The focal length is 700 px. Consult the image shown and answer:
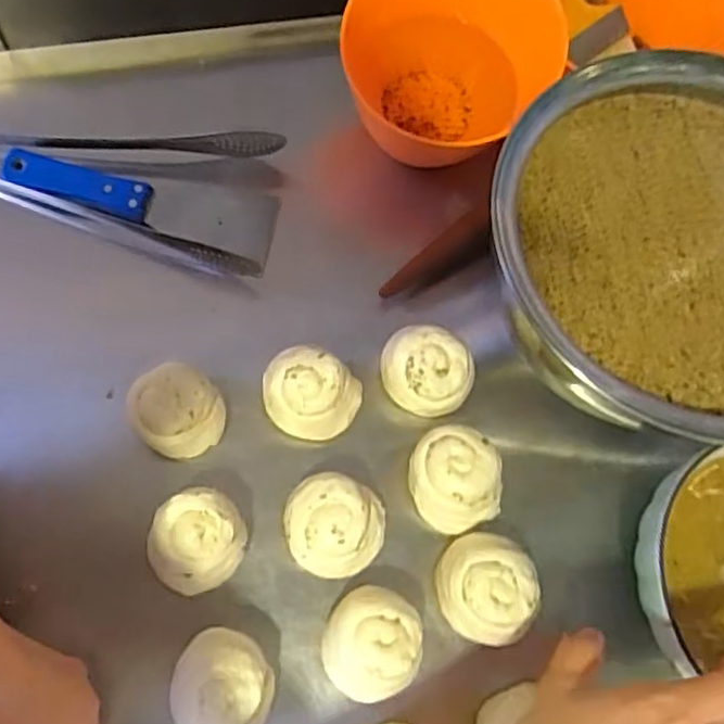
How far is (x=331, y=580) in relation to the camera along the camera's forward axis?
19.17 inches

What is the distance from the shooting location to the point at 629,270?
0.473 metres

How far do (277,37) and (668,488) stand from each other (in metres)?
0.540

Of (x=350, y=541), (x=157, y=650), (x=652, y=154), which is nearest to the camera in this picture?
(x=350, y=541)

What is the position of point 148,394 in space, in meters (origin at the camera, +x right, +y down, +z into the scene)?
(-0.144, 0.021, 0.453)

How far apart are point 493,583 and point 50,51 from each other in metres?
0.570

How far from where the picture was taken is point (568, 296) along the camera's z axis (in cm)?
46.0

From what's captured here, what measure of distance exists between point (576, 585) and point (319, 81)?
0.592 metres

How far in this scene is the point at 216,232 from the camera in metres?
0.548

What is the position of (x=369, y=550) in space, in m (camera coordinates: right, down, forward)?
(0.002, 0.122, 0.469)

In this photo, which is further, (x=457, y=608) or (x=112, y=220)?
(x=112, y=220)

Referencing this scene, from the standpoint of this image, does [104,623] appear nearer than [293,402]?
No

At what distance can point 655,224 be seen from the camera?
48.8cm

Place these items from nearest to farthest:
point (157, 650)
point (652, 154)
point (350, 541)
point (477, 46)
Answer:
point (350, 541) → point (652, 154) → point (477, 46) → point (157, 650)

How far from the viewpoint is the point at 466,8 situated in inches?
21.59

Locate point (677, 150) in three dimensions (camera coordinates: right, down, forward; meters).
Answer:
(0.215, -0.149, 0.509)

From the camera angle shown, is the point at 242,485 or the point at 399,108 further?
the point at 399,108

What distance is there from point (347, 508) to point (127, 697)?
0.321 metres

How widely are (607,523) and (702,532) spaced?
80 millimetres

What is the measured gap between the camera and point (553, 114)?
1.595ft

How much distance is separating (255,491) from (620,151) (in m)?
0.349

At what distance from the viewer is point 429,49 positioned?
566mm

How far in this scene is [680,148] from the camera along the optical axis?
0.511 metres
